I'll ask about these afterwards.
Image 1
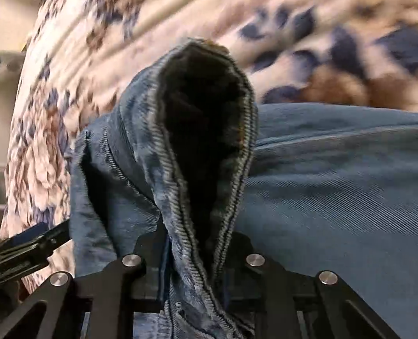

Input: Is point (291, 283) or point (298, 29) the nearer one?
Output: Point (291, 283).
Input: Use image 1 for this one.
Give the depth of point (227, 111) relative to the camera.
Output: 9.3 centimetres.
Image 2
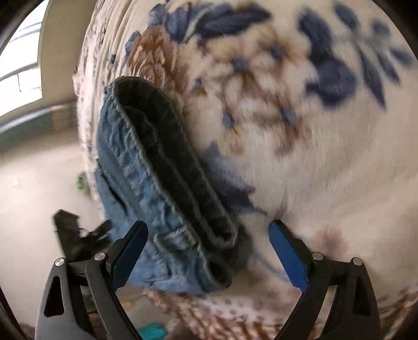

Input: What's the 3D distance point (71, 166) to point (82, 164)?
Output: 19.7 centimetres.
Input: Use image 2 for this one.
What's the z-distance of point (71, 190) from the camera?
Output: 164.3 centimetres.
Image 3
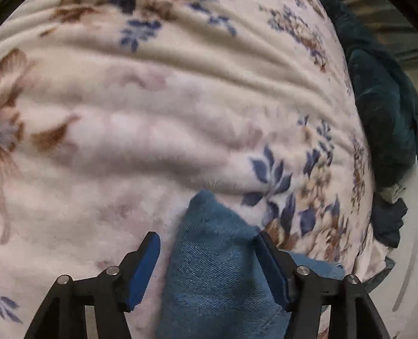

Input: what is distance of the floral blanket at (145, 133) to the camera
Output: 11.1 centimetres.
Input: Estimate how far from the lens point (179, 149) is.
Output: 12.3 centimetres.
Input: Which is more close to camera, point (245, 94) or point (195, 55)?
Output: Point (195, 55).
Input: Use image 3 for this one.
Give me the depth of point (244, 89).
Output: 16.0 centimetres.
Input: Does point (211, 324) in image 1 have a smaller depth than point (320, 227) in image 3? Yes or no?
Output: Yes.
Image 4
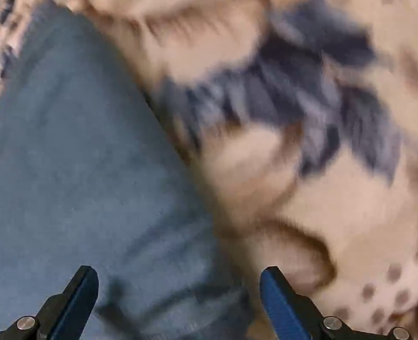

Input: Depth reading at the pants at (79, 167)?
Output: 13.7 centimetres.
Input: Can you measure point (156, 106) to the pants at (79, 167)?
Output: 5.9 centimetres.
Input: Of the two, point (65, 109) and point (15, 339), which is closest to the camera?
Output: Point (15, 339).
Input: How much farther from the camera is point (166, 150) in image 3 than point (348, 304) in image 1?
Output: 6.2 centimetres.
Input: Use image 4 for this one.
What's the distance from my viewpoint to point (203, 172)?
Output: 14.4 centimetres.
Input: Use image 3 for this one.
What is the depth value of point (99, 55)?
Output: 9.3 centimetres.
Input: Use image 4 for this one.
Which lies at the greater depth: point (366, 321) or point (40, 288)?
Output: Point (40, 288).
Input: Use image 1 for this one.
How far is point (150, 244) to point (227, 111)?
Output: 6.1 centimetres.
